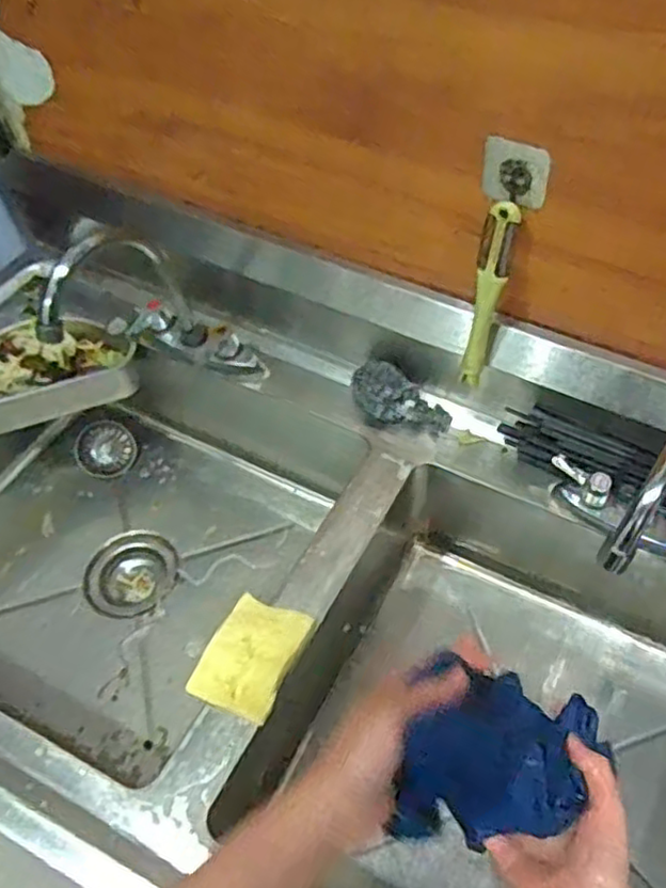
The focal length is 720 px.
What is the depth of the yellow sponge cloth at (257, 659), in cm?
63.0
